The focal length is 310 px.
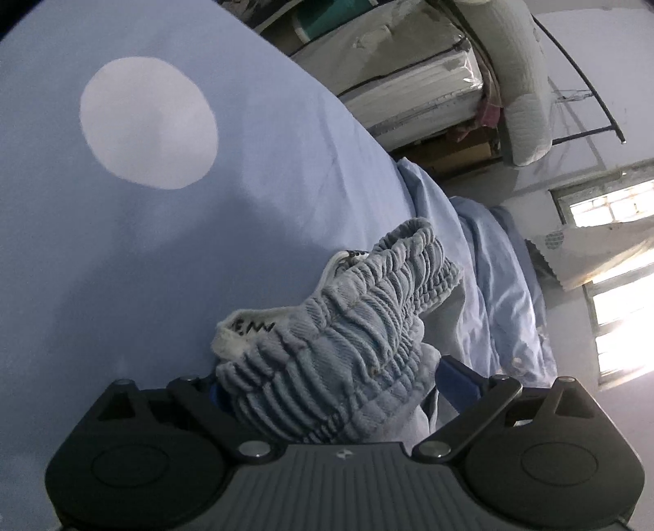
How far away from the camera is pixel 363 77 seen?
0.66 metres

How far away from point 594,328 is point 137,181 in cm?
156.5

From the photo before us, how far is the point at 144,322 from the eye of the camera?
100 millimetres

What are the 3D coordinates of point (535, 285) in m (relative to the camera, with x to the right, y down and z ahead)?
(0.746, -0.002, 1.018)

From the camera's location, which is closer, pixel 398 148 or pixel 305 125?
pixel 305 125

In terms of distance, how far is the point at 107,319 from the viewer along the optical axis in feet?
0.28

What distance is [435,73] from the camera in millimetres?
613

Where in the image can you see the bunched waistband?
[339,327]

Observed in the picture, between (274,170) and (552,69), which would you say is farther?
(552,69)

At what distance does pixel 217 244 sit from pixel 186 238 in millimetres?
18

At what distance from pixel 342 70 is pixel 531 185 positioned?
0.96 meters

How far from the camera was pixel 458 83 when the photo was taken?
0.65 m

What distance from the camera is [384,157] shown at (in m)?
0.49

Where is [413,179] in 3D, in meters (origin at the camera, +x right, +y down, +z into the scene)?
(0.137, -0.206, 0.553)

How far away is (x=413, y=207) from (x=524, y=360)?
56.8cm

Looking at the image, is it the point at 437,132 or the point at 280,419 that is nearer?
the point at 280,419

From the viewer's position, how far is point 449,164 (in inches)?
42.00

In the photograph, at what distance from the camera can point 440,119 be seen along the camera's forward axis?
809 millimetres
